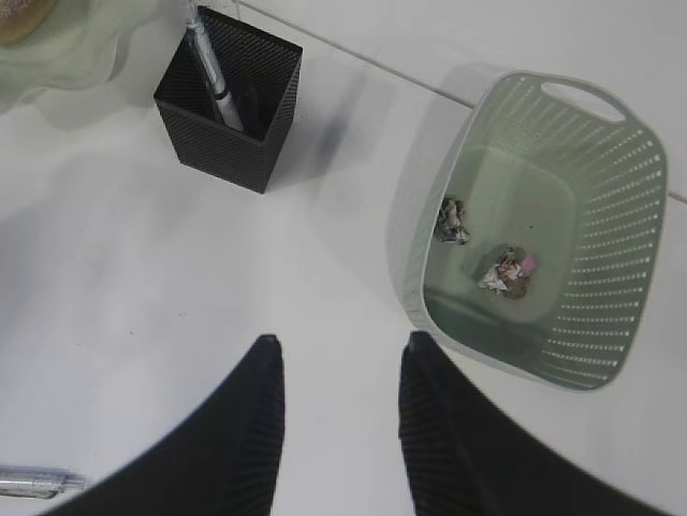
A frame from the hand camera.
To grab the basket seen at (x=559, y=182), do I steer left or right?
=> Right.
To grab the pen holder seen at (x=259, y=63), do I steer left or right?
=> Left.
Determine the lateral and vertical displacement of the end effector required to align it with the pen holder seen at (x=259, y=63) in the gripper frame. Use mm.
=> Left by 52 mm, up by 30 mm.
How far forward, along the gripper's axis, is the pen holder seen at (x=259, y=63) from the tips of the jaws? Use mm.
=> 292 mm.
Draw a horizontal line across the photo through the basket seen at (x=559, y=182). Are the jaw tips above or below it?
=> Below.
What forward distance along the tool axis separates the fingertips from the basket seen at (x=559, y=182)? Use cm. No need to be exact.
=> 34 cm.
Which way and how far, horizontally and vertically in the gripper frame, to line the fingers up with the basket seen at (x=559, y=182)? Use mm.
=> Right by 199 mm, down by 75 mm.
